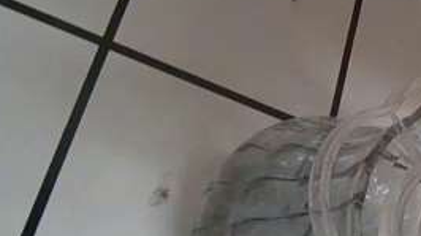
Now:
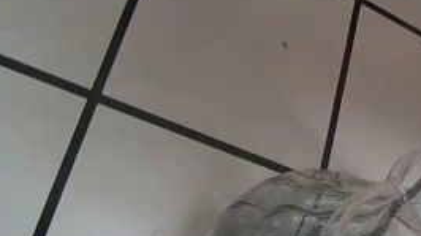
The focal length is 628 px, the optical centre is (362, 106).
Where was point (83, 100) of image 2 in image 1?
[95, 46]
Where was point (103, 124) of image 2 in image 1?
[114, 70]
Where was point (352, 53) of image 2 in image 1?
[361, 9]
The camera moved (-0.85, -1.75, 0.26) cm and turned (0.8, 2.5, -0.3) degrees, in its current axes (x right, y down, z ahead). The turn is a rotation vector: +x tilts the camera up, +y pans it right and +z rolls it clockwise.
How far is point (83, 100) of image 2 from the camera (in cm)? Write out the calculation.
Match in image 1: (95, 46)
Lens distortion: small
Corrected for the turn = (95, 46) rotated by (-0.8, -2.5, 0.3) degrees = (63, 52)
Disparity in y = 52 - 100 = -48 px
Pixels from centre = 52 - 106 = -54 px
Depth = (focal length × move down - pixels from centre × move ahead) / disparity = (628 × (-1.75) - (-54) × 0.26) / (-48) = (-1099 - (-14.04)) / (-48) = -1084.96 / (-48) = 22.6 cm
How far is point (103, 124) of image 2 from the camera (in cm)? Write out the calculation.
Match in image 1: (114, 70)
Lens distortion: small
Corrected for the turn = (114, 70) rotated by (-0.8, -2.5, 0.3) degrees = (82, 77)
Disparity in y = 77 - 124 = -47 px
Pixels from centre = 77 - 106 = -29 px
Depth = (focal length × move down - pixels from centre × move ahead) / disparity = (628 × (-1.75) - (-29) × 0.26) / (-47) = (-1099 - (-7.54)) / (-47) = -1091.46 / (-47) = 23.2 cm
